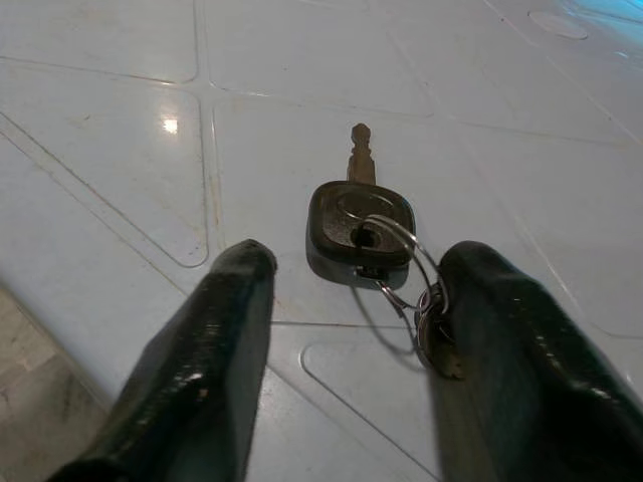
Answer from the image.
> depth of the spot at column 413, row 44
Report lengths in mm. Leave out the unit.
240
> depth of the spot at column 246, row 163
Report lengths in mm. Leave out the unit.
142
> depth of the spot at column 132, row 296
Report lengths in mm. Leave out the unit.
101
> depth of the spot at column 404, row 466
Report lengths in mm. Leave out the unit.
87
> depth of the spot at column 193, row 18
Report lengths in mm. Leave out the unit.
207
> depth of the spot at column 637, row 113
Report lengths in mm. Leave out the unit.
236
